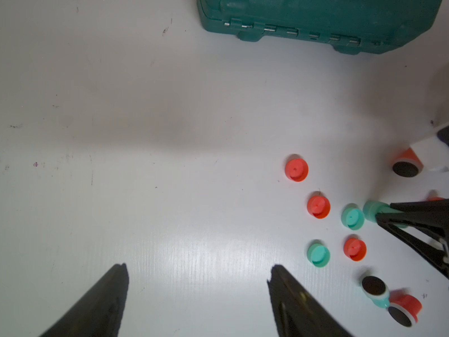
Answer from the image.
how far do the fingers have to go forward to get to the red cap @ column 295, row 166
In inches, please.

5.7 inches

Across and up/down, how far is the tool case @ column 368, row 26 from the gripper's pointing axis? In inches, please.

Right: 6.8 inches, then up: 4.8 inches

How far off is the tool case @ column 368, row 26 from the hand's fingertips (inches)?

10.6 inches

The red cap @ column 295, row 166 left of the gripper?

No

